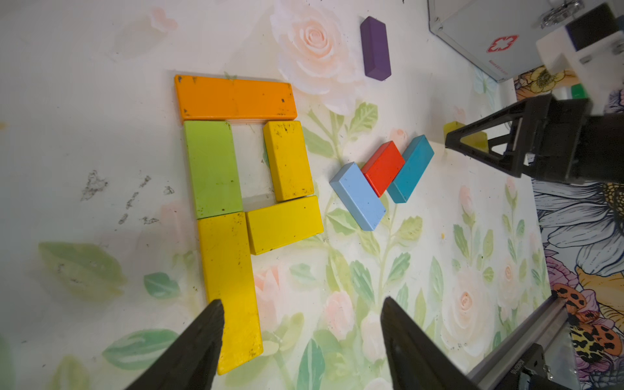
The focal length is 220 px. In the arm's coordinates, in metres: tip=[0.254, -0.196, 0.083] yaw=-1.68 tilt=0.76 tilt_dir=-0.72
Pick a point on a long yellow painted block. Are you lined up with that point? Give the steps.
Long yellow painted block: pixel (291, 175)
Where the gripper would land if lowered vertically: (254, 273)
Gap right in the picture ≈ 0.024 m
Gap up in the picture ≈ 0.071 m
Picture right, in the arm's axes = (cos(yaw), sin(yaw)) = (cos(-1.68), sin(-1.68)) = (-0.109, -0.994)
Picture up, in the arm's axes = (-sin(yaw), cos(yaw)) = (0.994, -0.109)
Move = gap right × picture right + gap up × picture up = 0.024 × (-0.109, -0.994) + 0.071 × (0.994, -0.109) = (0.068, -0.032) m
New position = tip + move = (0.254, -0.196) + (0.068, -0.032) = (0.322, -0.228) m
Distance to move = √(0.068² + (-0.032)²) = 0.075 m
Lined up (within 0.02 m)? 0.075 ≥ 0.02, so no
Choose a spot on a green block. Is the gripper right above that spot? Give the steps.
Green block: pixel (209, 136)
Where the gripper would land if lowered vertically: (254, 273)
Gap right in the picture ≈ -0.037 m
Gap up in the picture ≈ 0.090 m
Picture right, in the arm's axes = (cos(yaw), sin(yaw)) = (cos(-1.68), sin(-1.68)) = (-0.109, -0.994)
Picture up, in the arm's axes = (-sin(yaw), cos(yaw)) = (0.994, -0.109)
Move = gap right × picture right + gap up × picture up = -0.037 × (-0.109, -0.994) + 0.090 × (0.994, -0.109) = (0.093, 0.027) m
New position = tip + move = (0.254, -0.196) + (0.093, 0.027) = (0.347, -0.169) m
Distance to move = √(0.093² + 0.027²) = 0.097 m
Lined up (within 0.02 m)? 0.097 ≥ 0.02, so no
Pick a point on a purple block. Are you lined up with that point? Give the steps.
Purple block: pixel (375, 52)
Where the gripper would land if lowered vertically: (254, 273)
Gap right in the picture ≈ 0.129 m
Gap up in the picture ≈ 0.214 m
Picture right, in the arm's axes = (cos(yaw), sin(yaw)) = (cos(-1.68), sin(-1.68)) = (-0.109, -0.994)
Picture up, in the arm's axes = (-sin(yaw), cos(yaw)) = (0.994, -0.109)
Move = gap right × picture right + gap up × picture up = 0.129 × (-0.109, -0.994) + 0.214 × (0.994, -0.109) = (0.199, -0.152) m
New position = tip + move = (0.254, -0.196) + (0.199, -0.152) = (0.453, -0.348) m
Distance to move = √(0.199² + (-0.152)²) = 0.250 m
Lined up (within 0.02 m)? 0.250 ≥ 0.02, so no
